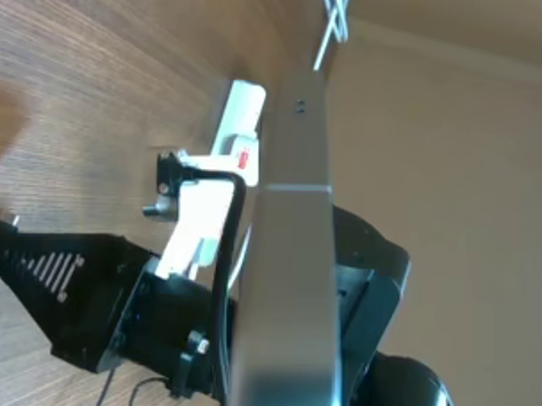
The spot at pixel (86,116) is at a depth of 394 mm.
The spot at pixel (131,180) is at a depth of 477 mm.
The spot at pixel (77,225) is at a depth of 421 mm.
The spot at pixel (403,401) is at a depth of 299 mm.
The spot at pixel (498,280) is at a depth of 918 mm.
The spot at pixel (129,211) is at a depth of 489 mm.
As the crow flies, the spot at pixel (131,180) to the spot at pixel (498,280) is 670 mm.
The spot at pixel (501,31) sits 832 mm from the camera.
